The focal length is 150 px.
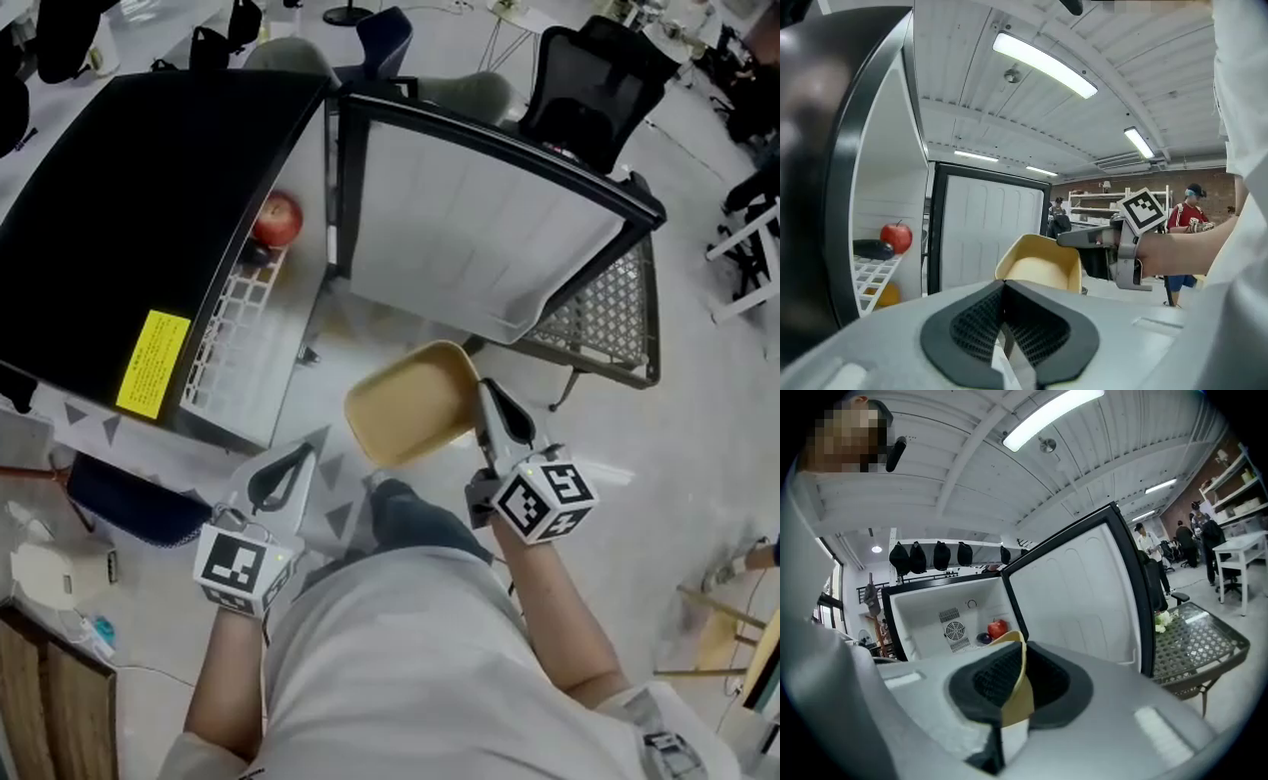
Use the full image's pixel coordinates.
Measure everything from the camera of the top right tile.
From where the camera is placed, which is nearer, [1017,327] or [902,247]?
[1017,327]

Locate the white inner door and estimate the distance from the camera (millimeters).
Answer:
(984, 230), 446 millimeters

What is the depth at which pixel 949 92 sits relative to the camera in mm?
2005

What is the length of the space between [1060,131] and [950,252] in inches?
133.29

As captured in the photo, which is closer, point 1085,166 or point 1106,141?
point 1106,141

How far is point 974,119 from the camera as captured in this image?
257.1cm

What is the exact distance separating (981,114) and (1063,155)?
8.522ft

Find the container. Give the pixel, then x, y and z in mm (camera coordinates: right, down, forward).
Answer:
(1040, 259), at (35, 127, 277)

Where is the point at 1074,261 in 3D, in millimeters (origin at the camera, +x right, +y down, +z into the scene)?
(97, 122, 255)

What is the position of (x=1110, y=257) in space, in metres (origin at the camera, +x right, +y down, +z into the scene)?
(0.154, 0.106, 0.232)

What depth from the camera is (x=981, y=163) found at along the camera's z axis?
4565mm

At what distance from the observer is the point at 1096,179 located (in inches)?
185.84

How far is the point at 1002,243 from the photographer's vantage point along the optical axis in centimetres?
47.6

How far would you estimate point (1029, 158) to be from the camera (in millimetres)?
4851

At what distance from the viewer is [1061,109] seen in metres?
2.446

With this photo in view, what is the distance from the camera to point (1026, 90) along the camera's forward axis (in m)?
2.050

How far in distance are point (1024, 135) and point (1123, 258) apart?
3354 mm

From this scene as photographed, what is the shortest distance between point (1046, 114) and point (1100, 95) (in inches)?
40.14

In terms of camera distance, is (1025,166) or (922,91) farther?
(1025,166)
